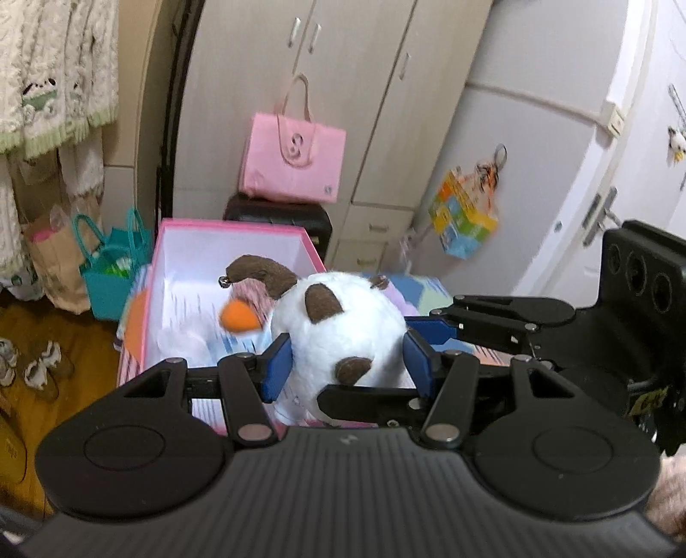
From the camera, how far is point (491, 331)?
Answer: 0.176 meters.
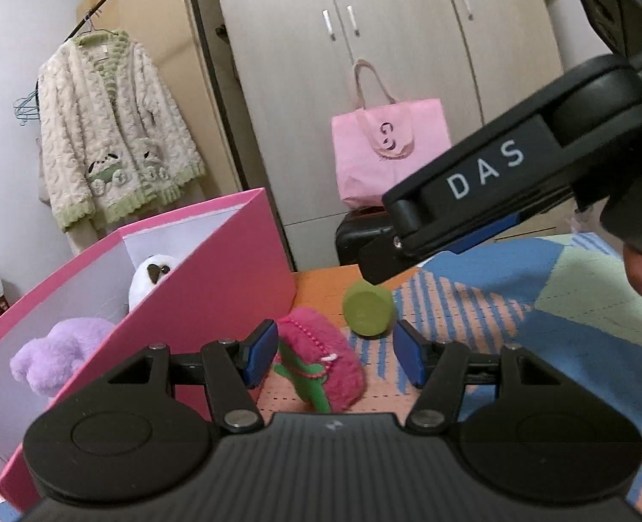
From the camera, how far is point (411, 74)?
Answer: 0.791 meters.
